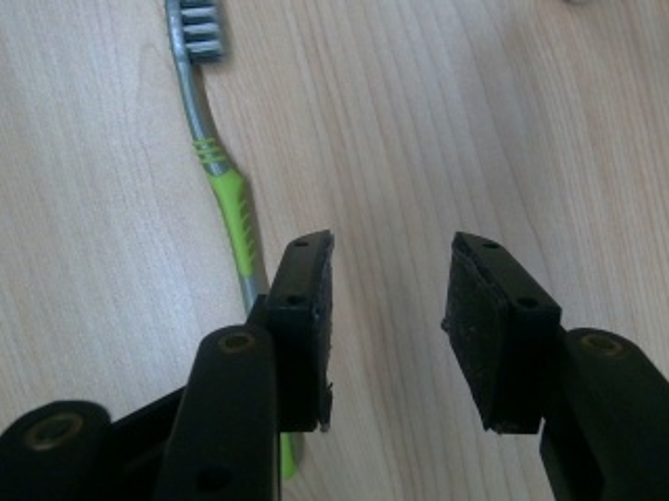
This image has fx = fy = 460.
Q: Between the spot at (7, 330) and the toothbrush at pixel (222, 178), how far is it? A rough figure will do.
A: approx. 4 inches
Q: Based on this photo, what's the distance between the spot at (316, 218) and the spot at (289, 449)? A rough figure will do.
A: approx. 4 inches
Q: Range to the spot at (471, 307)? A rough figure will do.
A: approx. 4 inches
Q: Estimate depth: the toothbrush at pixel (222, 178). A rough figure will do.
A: approx. 6 inches
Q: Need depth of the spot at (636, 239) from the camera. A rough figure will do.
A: approx. 7 inches
